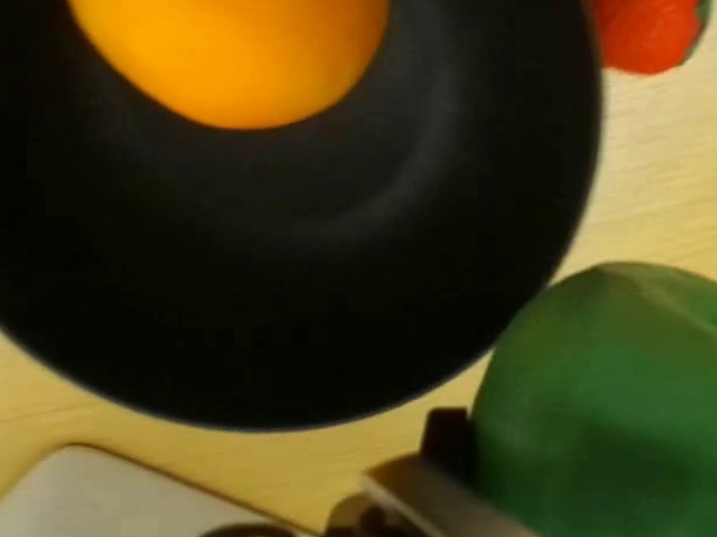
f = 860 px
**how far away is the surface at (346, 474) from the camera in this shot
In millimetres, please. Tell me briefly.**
The surface at (346, 474) sits about 400 millimetres away.

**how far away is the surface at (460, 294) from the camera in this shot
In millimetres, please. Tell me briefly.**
The surface at (460, 294) sits about 274 millimetres away.

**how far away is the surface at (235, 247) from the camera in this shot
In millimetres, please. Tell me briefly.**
The surface at (235, 247) sits about 309 millimetres away.

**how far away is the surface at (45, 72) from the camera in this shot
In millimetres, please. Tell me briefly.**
The surface at (45, 72) sits about 268 millimetres away.

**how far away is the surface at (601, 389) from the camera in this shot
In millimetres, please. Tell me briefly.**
The surface at (601, 389) sits about 126 millimetres away.

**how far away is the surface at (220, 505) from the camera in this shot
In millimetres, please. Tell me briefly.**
The surface at (220, 505) sits about 396 millimetres away.

